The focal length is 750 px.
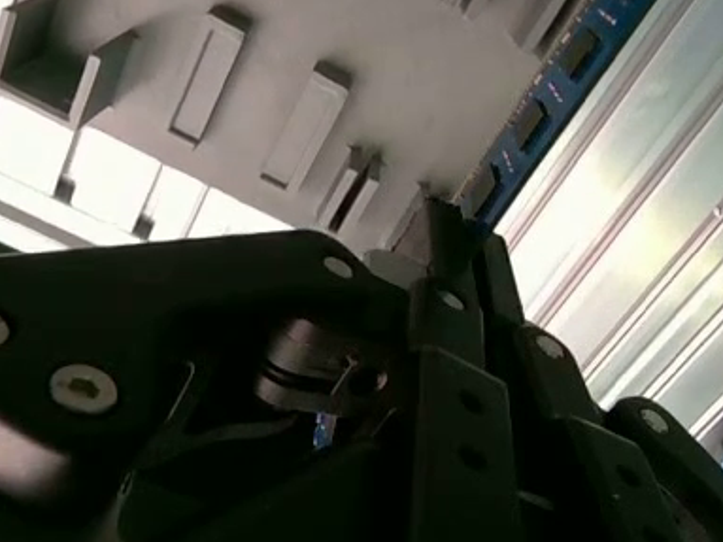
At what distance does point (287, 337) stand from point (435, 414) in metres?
0.028

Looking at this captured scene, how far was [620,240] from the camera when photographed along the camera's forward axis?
1.175 feet

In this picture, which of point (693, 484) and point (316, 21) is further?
point (316, 21)

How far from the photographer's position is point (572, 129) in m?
0.334

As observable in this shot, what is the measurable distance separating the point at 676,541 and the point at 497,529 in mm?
24

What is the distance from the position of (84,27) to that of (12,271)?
27.0 cm

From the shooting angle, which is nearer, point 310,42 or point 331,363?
point 331,363

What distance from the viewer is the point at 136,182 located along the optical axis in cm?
36.0

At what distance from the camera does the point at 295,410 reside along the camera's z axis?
11.1 cm

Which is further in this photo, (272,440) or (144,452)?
(272,440)

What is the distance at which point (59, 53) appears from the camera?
32.7 cm

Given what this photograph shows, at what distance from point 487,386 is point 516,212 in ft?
0.877

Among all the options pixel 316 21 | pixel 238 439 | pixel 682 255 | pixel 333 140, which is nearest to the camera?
pixel 238 439

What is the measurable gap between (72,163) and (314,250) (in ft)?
0.915

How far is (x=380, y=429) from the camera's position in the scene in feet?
0.313

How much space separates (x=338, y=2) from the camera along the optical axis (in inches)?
12.16

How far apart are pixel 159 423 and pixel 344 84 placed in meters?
0.266

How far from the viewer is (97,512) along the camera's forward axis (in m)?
0.072

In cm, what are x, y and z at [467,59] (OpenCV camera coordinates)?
(4.5, -8.9, 31.6)

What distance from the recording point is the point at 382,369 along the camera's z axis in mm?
109

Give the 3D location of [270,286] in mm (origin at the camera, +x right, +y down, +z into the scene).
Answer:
(-12, 2, 102)

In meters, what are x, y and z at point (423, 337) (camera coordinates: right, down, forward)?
(0.009, 0.009, 0.106)

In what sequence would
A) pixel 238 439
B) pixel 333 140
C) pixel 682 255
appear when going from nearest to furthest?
pixel 238 439, pixel 333 140, pixel 682 255
